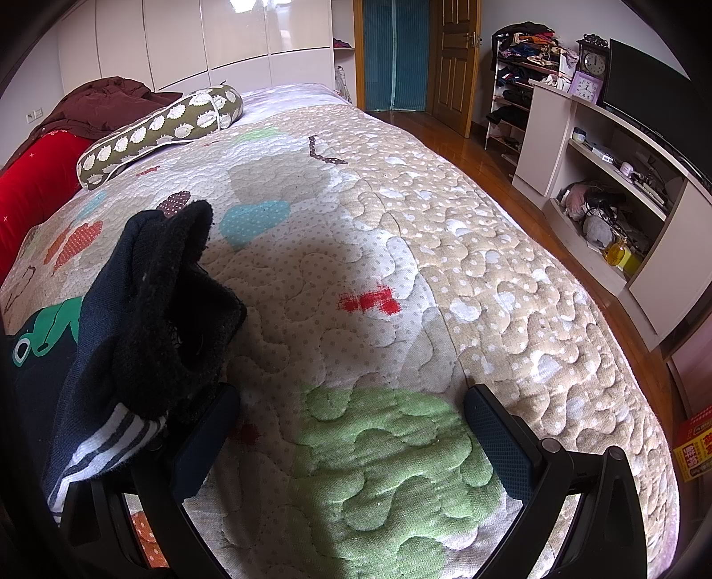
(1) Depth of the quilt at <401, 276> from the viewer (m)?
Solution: 0.134 metres
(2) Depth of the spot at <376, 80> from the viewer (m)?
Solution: 2.354 metres
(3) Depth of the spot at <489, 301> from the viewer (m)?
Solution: 0.127 metres
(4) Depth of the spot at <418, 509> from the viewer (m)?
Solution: 0.074 metres
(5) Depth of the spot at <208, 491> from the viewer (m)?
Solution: 0.077 metres
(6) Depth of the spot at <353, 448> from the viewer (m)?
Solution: 0.090 metres
